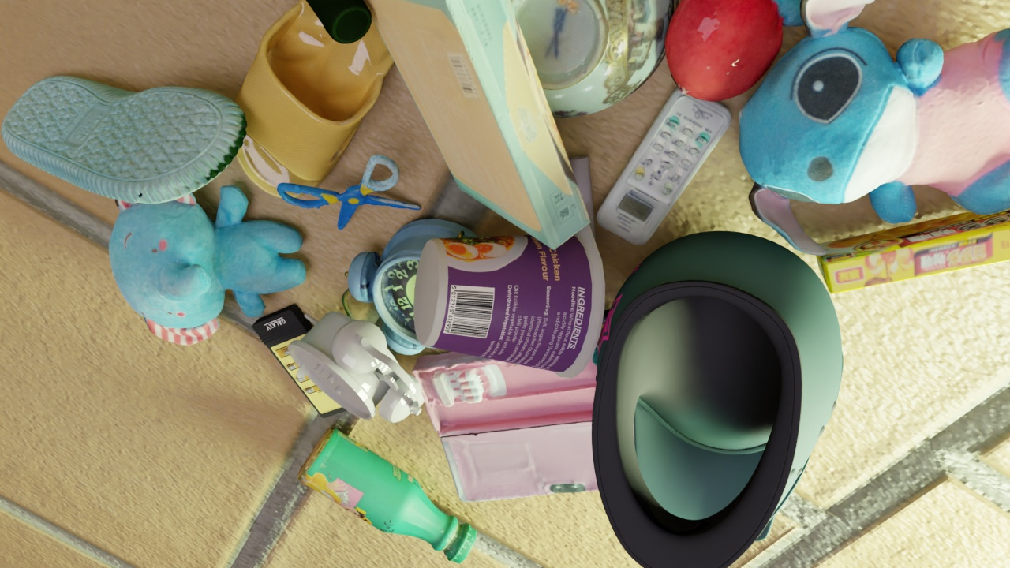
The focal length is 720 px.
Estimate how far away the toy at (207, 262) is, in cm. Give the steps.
Opposite edges: (110, 265), (305, 265)
Actual size parallel to the image plane ≈ 18.4 cm
Apparent size = 305 - 110 = 195 px
Depth = focal length * actual size / apparent size = 720 * 18.4 / 195 = 67.9 cm
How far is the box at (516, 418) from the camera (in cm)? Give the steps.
Opposite edges: (413, 370), (596, 370)
Actual size parallel to the image plane ≈ 18.4 cm
Apparent size = 596 - 413 = 183 px
Depth = focal length * actual size / apparent size = 720 * 18.4 / 183 = 72.4 cm
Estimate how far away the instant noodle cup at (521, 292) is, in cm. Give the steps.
Opposite edges: (413, 301), (604, 301)
Actual size parallel to the image plane ≈ 15.1 cm
Apparent size = 604 - 413 = 191 px
Depth = focal length * actual size / apparent size = 720 * 15.1 / 191 = 56.9 cm
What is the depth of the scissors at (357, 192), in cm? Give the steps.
Opposite edges: (281, 198), (398, 168)
Actual size parallel to the image plane ≈ 10.6 cm
Apparent size = sqrt((398 - 281)^2 + (198 - 168)^2) = 121 px
Depth = focal length * actual size / apparent size = 720 * 10.6 / 121 = 63.1 cm
